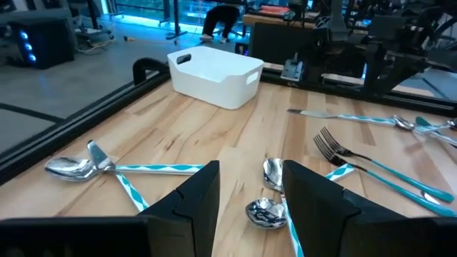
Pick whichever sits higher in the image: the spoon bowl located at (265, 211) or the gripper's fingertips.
The gripper's fingertips.

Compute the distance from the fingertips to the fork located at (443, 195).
0.375m.

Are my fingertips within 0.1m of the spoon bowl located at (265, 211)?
Nope.

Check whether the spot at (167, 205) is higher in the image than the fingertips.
Nope.

